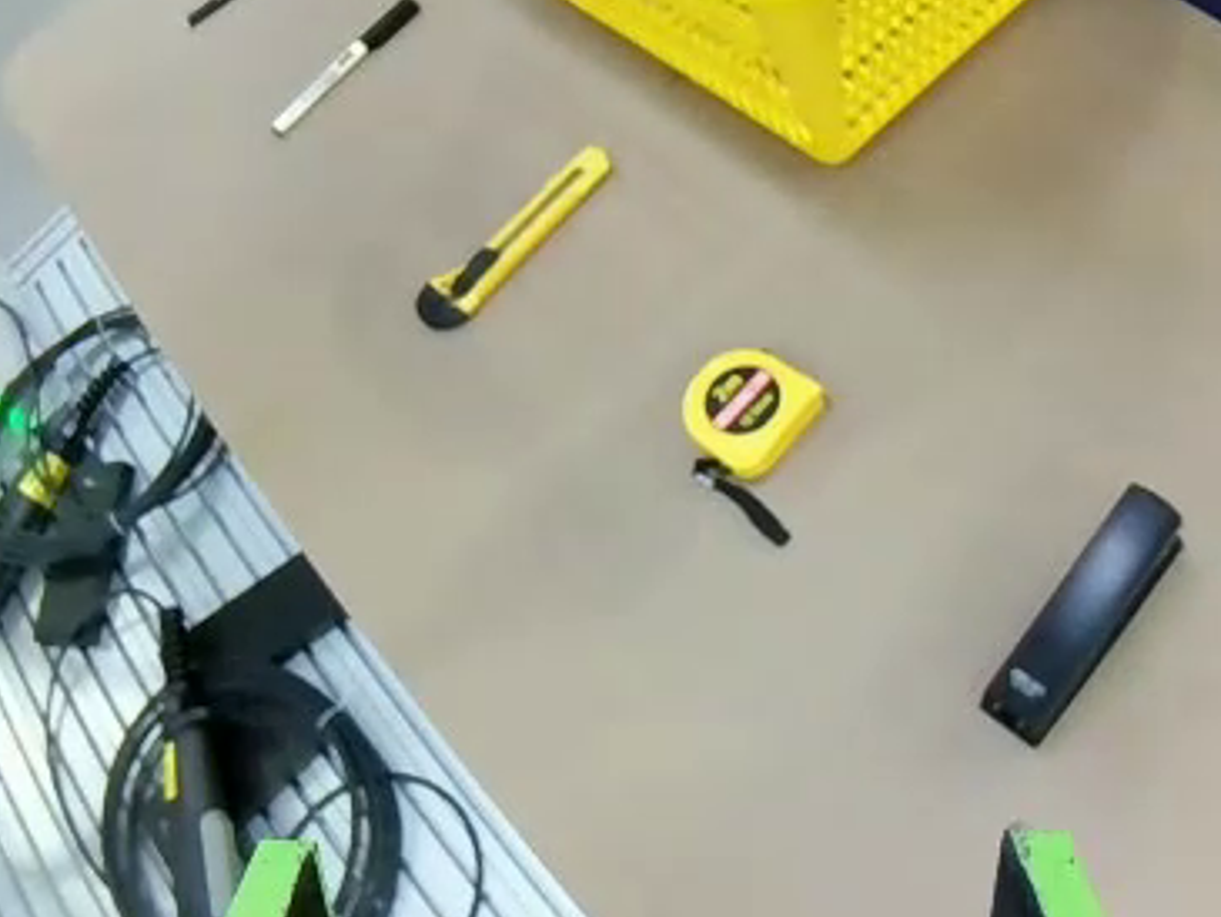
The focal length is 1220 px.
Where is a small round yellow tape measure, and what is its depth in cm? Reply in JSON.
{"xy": [747, 406], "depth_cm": 59.5}
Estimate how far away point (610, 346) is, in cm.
65.6
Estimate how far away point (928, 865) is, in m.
0.507
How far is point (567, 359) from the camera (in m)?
0.660
